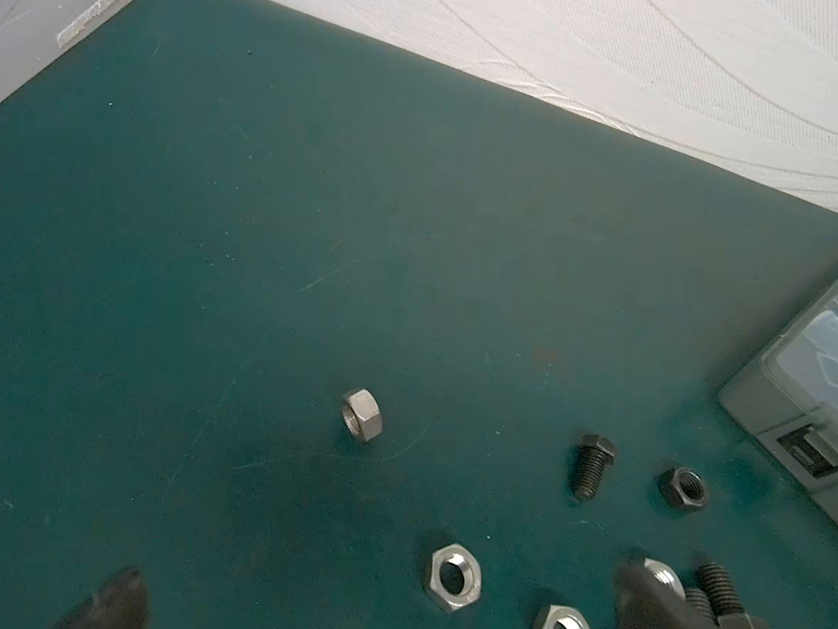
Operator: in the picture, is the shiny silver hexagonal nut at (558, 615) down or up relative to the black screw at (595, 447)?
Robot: down
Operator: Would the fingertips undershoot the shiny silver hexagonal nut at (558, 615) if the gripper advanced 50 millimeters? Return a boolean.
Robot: true
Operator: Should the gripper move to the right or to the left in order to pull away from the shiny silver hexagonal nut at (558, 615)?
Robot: left
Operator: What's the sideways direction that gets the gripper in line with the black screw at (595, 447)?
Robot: right
